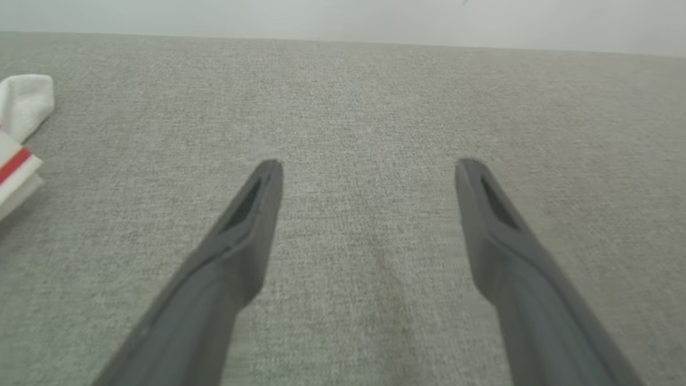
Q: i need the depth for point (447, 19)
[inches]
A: approximately 19.3 inches
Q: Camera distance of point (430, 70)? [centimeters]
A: approximately 29.1 centimeters
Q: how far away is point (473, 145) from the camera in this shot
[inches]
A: approximately 8.4 inches
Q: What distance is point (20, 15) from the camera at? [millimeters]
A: approximately 416 millimeters
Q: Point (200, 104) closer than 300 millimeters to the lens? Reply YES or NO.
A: YES
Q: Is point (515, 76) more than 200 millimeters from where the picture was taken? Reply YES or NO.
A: YES
